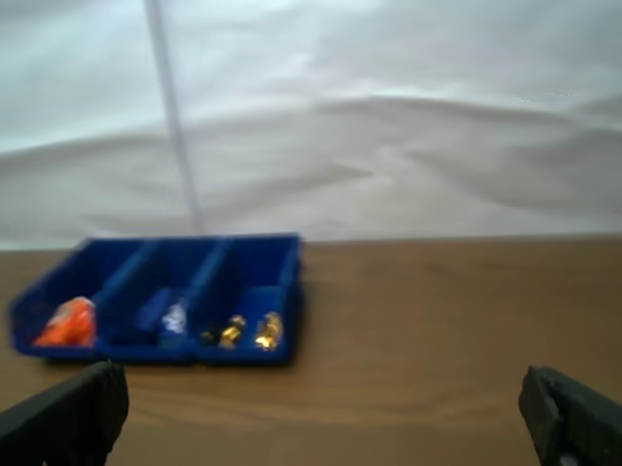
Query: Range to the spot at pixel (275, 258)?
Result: 56.0 centimeters.
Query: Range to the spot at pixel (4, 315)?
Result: 58.1 centimeters.
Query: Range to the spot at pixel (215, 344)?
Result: 47.2 centimeters.
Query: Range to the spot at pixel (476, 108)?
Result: 55.9 centimeters.
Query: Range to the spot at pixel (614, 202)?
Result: 60.0 centimeters.
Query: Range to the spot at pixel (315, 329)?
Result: 49.7 centimeters.
